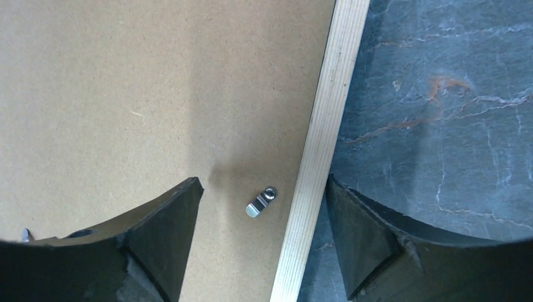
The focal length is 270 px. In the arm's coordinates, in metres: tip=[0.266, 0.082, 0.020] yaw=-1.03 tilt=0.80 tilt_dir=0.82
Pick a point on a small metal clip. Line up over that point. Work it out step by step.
Small metal clip: pixel (265, 197)
Where the gripper would land: (266, 179)
Offset right in the picture ≈ 0.000 m
Offset up in the picture ≈ -0.010 m
Picture right, in the arm's axes = (cos(yaw), sin(yaw)) = (cos(-1.03), sin(-1.03)) = (0.515, -0.857)
Picture up, in the arm's axes = (-sin(yaw), cos(yaw)) = (0.857, 0.515)
Move = offset right × picture right + offset up × picture up = 0.000 × (0.515, -0.857) + (-0.010) × (0.857, 0.515) = (-0.009, -0.005) m
Goal = tip + move = (0.266, 0.082) + (-0.009, -0.005) = (0.257, 0.077) m
Length of the move = √((-0.009)² + (-0.005)²) = 0.010 m
Lined up before moving (within 0.02 m)? 0.010 < 0.02, so yes
